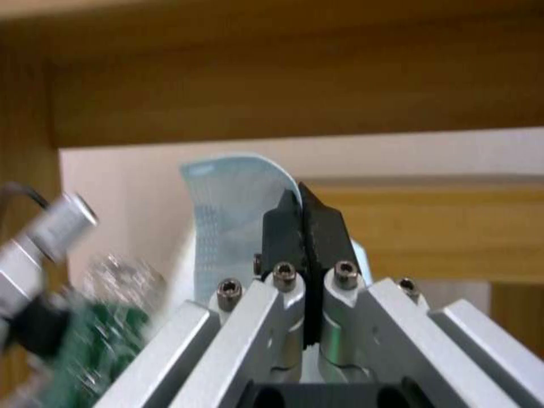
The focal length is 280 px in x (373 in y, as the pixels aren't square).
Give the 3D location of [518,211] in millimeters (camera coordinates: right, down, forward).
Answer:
(268, 7, 300)

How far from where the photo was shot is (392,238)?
31.8 centimetres

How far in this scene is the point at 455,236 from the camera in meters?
0.31

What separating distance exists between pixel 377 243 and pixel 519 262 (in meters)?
0.15

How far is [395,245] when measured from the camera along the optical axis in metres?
0.32

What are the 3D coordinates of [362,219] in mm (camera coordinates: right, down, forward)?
(102, 14, 317)

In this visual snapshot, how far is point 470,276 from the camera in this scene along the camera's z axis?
31.1cm

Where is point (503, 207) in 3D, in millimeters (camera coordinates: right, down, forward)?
(253, 4, 301)

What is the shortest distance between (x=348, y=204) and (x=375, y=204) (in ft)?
0.10

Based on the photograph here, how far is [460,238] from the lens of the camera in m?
0.31

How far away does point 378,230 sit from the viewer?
12.51 inches

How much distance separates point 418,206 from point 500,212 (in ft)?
0.29

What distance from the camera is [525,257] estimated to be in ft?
0.99

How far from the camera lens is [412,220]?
0.31m

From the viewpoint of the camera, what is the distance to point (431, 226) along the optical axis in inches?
12.29
